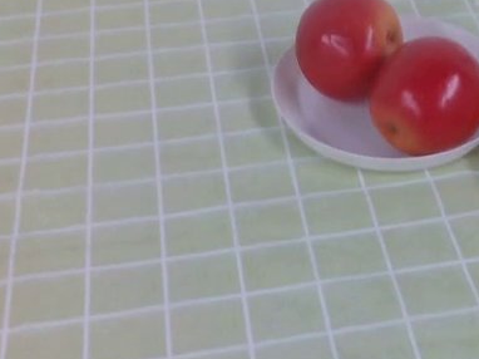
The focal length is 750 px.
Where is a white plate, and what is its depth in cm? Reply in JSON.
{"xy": [339, 131], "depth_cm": 57.3}
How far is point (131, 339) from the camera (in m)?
0.457
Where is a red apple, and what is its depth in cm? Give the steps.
Pixel: (429, 99)
Edges: (387, 140), (472, 55)
Span in the image = sqrt((472 - 387)^2 + (140 - 55)^2) = 120 px
Physical span ≈ 8.1 cm
Depth = focal length * physical span / span in the image = 750 * 8.1 / 120 = 50.6 cm
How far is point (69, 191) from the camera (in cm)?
54.3
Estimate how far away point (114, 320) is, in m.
0.466
